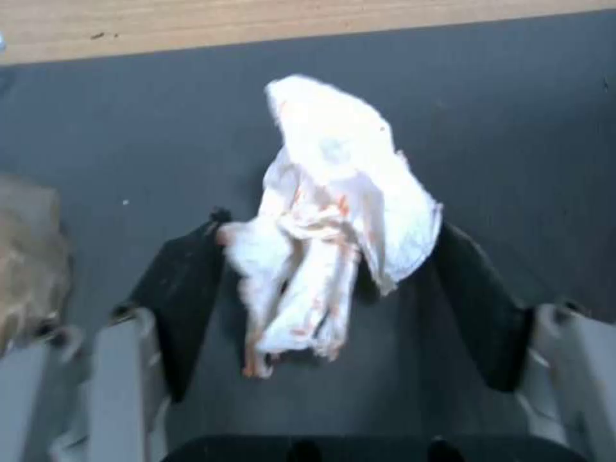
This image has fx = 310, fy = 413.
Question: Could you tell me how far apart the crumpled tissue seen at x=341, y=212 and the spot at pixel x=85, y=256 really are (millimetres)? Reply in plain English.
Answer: A string stretched from the crumpled tissue seen at x=341, y=212 to the spot at pixel x=85, y=256 would measure 105 millimetres.

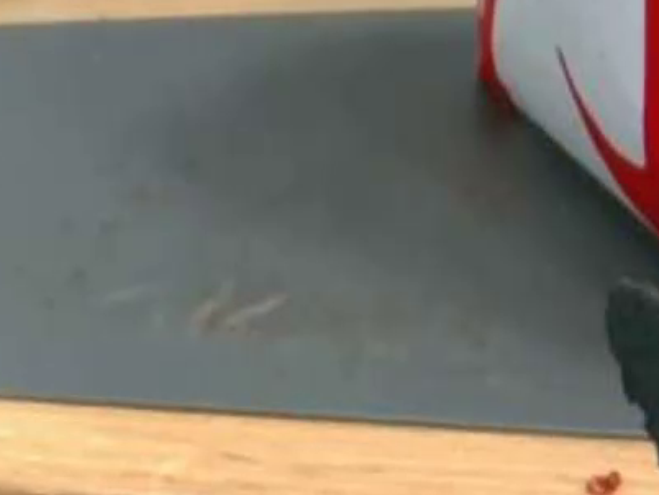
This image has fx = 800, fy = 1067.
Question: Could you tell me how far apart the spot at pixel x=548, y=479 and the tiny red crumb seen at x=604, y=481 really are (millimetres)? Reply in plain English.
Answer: A string stretched from the spot at pixel x=548, y=479 to the tiny red crumb seen at x=604, y=481 would measure 12 millimetres.

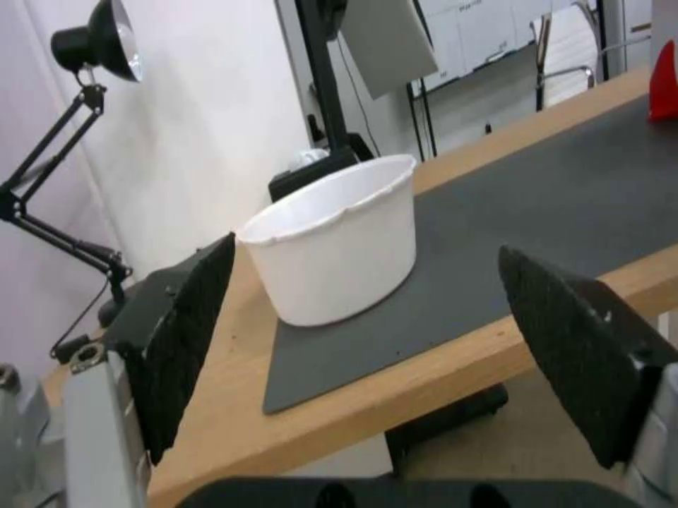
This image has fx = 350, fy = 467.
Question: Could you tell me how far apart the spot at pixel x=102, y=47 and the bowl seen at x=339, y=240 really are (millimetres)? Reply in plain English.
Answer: A string stretched from the spot at pixel x=102, y=47 to the bowl seen at x=339, y=240 would measure 608 millimetres.

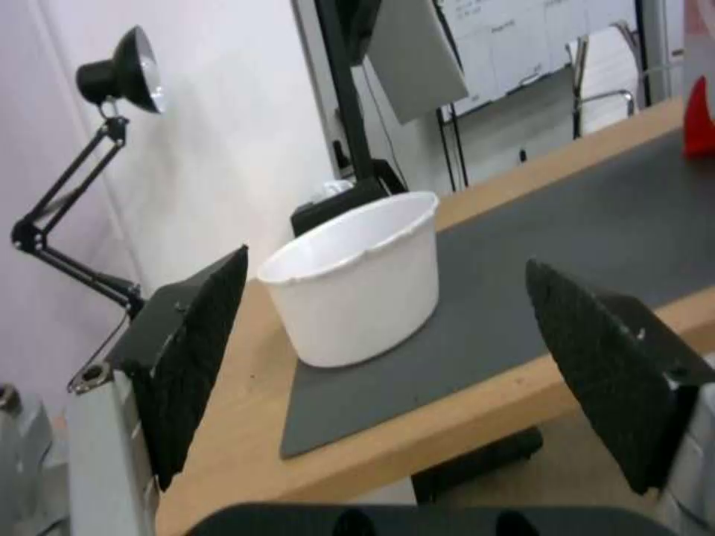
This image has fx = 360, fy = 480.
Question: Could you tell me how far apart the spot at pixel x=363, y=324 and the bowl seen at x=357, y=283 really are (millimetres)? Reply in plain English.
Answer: A string stretched from the spot at pixel x=363, y=324 to the bowl seen at x=357, y=283 would measure 37 millimetres.

